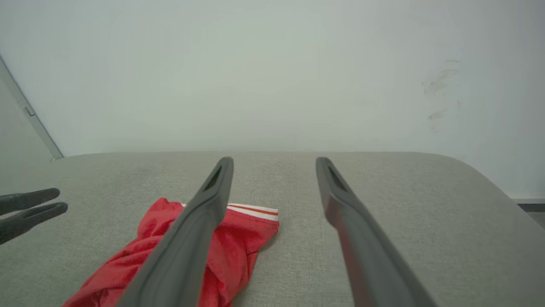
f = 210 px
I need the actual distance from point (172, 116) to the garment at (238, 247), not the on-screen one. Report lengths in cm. 57.9
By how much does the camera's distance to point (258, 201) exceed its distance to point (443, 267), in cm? 11.0
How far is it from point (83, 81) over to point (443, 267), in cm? 100.5
